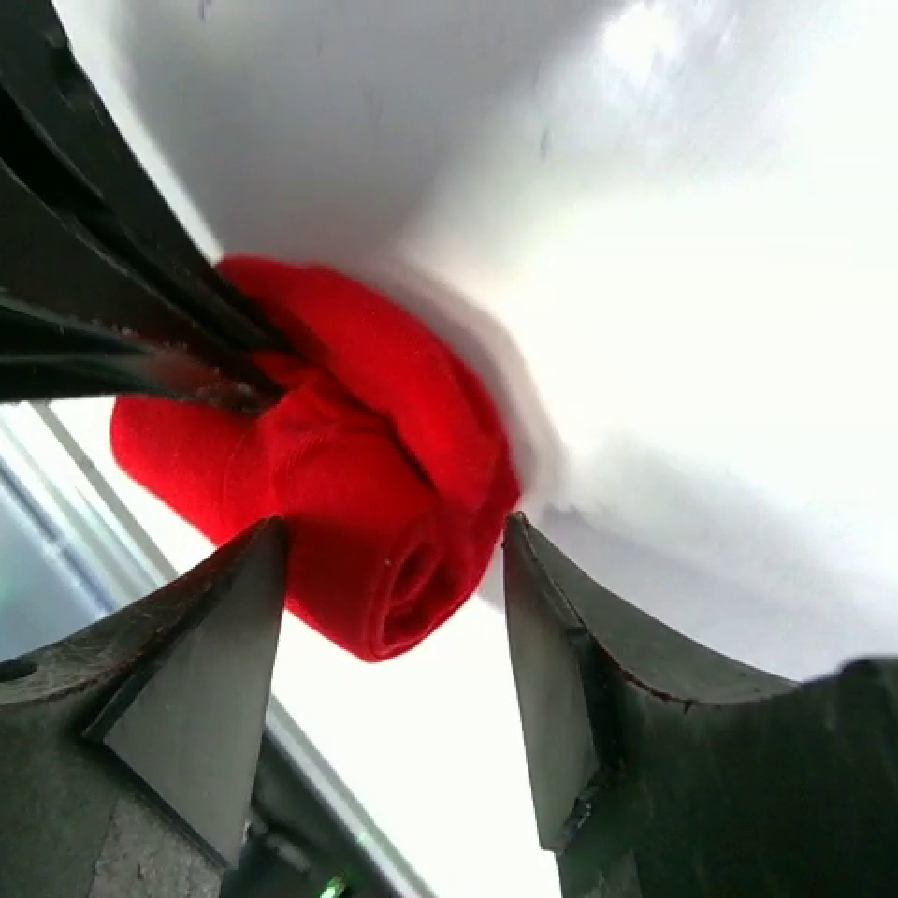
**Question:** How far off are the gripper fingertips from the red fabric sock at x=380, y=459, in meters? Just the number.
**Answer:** 0.016

